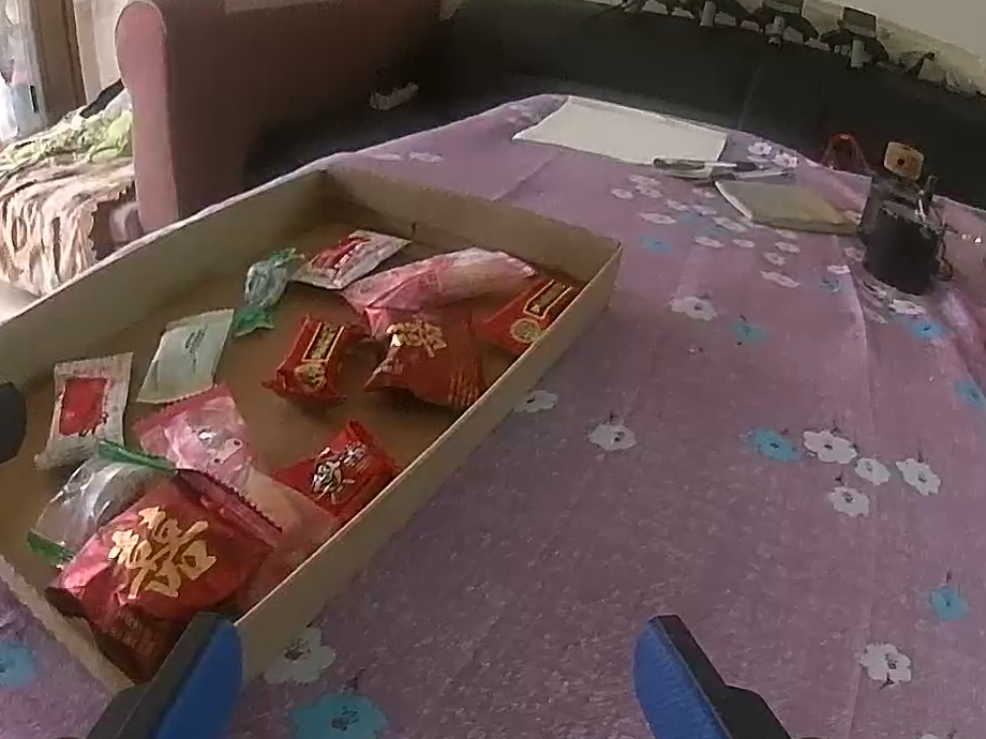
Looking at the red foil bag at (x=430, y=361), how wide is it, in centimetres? The red foil bag at (x=430, y=361): about 4.1 centimetres.
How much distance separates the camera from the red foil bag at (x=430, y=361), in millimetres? Looks like 264 millimetres.
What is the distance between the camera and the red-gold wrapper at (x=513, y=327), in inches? Roughly 11.8 inches.
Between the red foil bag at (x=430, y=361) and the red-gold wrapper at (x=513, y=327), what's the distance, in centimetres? Around 5.7 centimetres, point to point.
